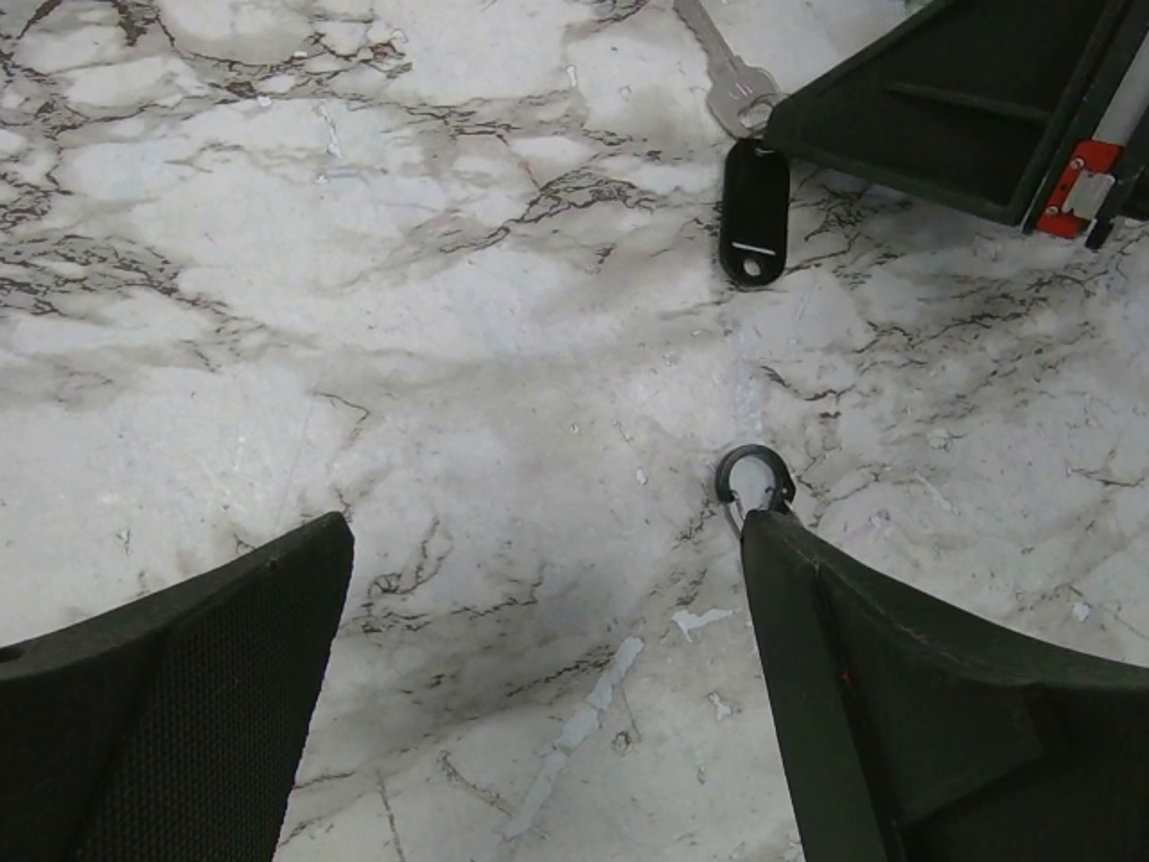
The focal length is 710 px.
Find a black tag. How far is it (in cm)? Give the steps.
Pixel: (756, 189)
Opposite edges: (750, 288), (758, 141)
Apparent size = sqrt((758 - 750)**2 + (288 - 141)**2) = 147 px
True size ~ 4.7 cm
Distance from the camera = focal length * true size / apparent size = 710 * 4.7 / 147 = 22.7 cm
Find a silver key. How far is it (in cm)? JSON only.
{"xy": [740, 85], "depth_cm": 22.4}
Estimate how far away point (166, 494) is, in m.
0.183
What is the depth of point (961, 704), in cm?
6.6
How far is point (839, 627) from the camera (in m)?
0.097
